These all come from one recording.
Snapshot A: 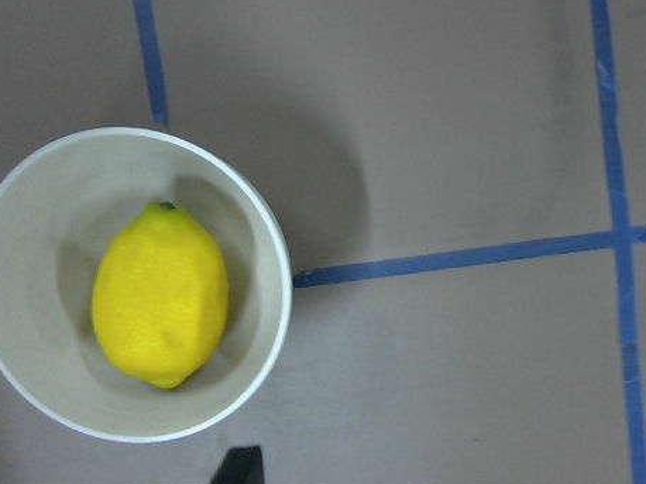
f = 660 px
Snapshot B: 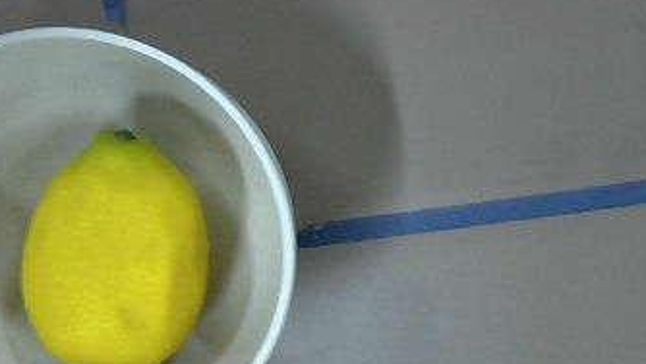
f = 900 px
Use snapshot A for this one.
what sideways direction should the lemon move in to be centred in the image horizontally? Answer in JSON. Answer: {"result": "right"}
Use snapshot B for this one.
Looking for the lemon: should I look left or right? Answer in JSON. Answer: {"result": "left"}
